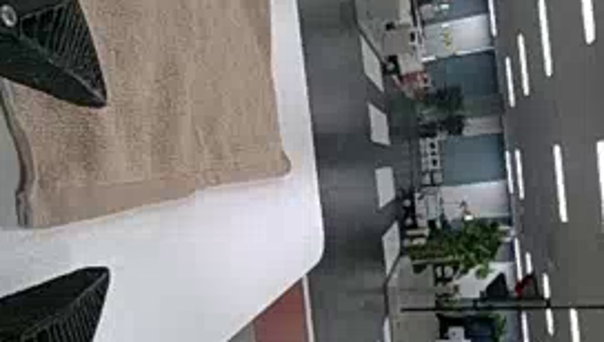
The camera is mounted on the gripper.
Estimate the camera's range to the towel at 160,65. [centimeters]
Looks like 29.1 centimeters.
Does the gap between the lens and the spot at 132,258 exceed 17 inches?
No.
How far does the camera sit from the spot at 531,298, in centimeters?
Roughly 593.5 centimeters.
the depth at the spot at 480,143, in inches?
Somewhere near 544.0 inches.
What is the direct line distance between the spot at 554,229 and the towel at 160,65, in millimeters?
~9828 millimeters
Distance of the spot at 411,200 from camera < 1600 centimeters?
Yes.
